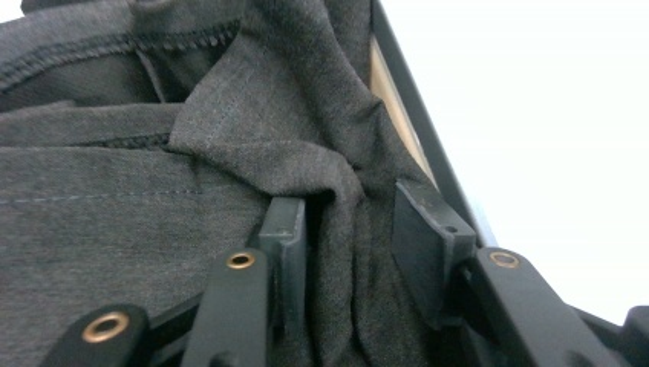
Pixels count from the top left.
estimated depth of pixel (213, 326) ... 0.054 m
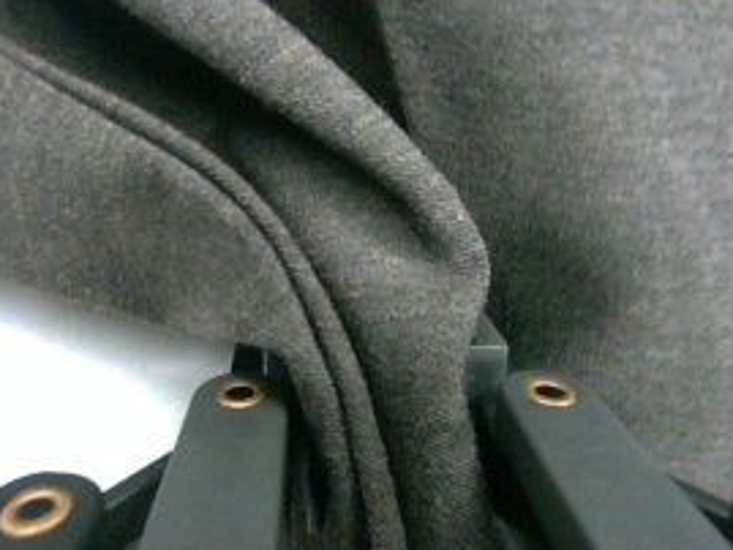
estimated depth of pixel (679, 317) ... 0.095 m
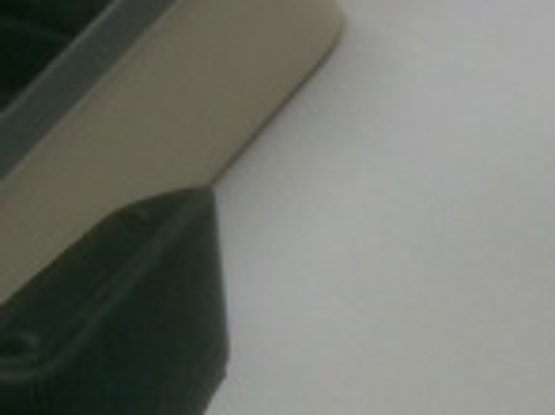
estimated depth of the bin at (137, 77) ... 0.321 m
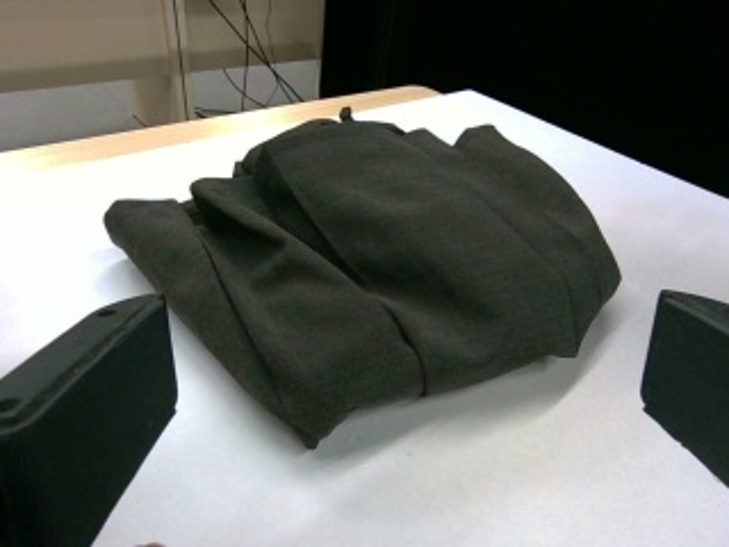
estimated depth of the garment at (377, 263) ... 0.261 m
